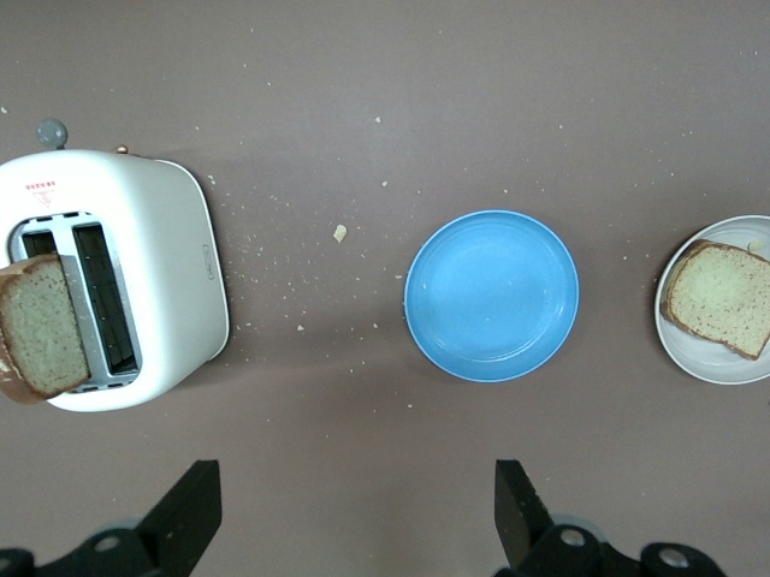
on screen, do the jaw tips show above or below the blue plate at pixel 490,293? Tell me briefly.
The jaw tips appear below the blue plate at pixel 490,293 in the picture.

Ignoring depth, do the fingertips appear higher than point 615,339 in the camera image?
No.

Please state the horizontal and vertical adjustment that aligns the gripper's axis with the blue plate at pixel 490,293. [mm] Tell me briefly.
Approximately 129 mm right and 28 mm up.

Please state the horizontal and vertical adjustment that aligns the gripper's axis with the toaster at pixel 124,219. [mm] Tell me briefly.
Approximately 204 mm left and 104 mm up.

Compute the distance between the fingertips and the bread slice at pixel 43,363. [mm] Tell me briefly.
My estimate: 313 mm.

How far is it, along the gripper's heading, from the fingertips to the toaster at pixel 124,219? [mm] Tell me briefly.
Estimated 221 mm.

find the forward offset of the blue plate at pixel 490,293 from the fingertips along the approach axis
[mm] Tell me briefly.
I'd say 387 mm.

